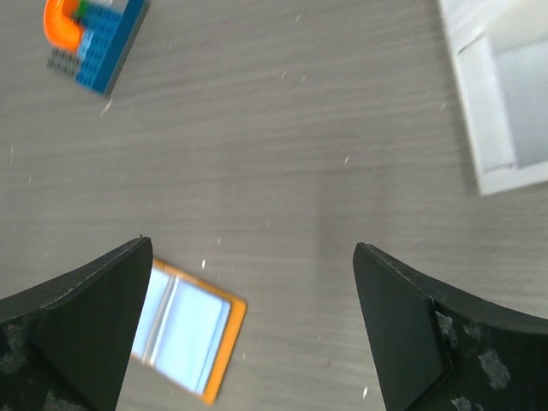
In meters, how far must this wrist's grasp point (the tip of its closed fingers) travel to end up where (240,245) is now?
0.213

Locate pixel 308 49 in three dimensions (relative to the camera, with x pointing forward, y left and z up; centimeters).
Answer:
(35.7, -3.3, 15.0)

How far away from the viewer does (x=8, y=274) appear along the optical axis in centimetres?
48.7

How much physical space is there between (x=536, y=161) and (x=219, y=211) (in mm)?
268

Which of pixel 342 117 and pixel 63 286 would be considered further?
pixel 342 117

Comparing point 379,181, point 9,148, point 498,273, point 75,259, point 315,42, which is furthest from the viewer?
point 9,148

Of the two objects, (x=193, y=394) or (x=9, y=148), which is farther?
(x=9, y=148)

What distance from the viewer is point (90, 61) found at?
1.412ft

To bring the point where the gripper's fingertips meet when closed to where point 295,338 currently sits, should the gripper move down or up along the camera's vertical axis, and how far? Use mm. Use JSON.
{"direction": "down", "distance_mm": 101}

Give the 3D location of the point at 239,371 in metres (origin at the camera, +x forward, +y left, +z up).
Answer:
(0.345, 0.033, -0.156)

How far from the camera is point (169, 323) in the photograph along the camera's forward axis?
0.369 metres

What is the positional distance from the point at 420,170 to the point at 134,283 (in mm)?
251

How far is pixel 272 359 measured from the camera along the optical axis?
0.334 meters

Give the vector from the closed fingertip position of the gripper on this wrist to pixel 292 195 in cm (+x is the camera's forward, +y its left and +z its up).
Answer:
(19.7, -2.7, 2.7)

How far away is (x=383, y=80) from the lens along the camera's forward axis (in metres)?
0.327

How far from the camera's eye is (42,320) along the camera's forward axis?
7.3cm

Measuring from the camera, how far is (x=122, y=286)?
0.385 ft

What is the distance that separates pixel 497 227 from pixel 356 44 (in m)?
0.196

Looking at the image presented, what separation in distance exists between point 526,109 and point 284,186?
198 millimetres

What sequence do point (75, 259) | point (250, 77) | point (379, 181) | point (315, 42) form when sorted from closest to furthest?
1. point (379, 181)
2. point (315, 42)
3. point (250, 77)
4. point (75, 259)

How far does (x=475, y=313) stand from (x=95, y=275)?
0.094 m

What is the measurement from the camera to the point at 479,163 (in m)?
0.263

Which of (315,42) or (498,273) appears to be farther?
(315,42)

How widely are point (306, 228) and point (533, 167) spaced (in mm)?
173

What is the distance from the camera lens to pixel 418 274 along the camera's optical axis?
4.22 inches

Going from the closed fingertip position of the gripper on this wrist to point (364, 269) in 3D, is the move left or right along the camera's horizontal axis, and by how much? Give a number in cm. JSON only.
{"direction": "right", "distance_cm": 4.3}

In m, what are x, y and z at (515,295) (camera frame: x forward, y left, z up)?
(0.273, -0.174, -0.065)
